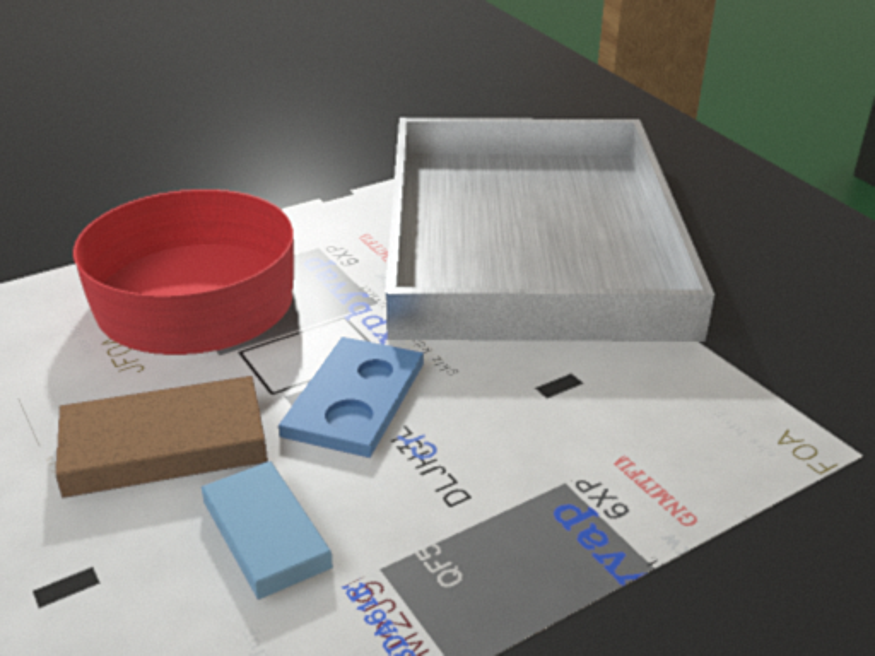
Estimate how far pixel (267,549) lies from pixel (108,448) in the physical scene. ~0.105 metres
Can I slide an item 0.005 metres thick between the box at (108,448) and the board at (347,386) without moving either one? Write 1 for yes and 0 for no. 1
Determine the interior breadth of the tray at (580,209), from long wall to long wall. ~0.178 metres
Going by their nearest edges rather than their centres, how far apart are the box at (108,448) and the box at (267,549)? ~0.011 metres
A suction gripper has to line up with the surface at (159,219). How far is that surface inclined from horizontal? ~86°
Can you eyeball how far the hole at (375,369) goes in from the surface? ~0.005 metres
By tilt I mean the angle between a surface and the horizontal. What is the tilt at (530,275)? ~0°
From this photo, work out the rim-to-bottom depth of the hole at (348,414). ~0.005 metres
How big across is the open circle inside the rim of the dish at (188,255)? ~0.127 metres
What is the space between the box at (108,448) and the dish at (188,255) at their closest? ~0.047 metres
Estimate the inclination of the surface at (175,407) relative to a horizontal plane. ~0°
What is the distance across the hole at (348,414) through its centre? ~0.025 metres
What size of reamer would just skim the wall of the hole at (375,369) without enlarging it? ~0.020 metres
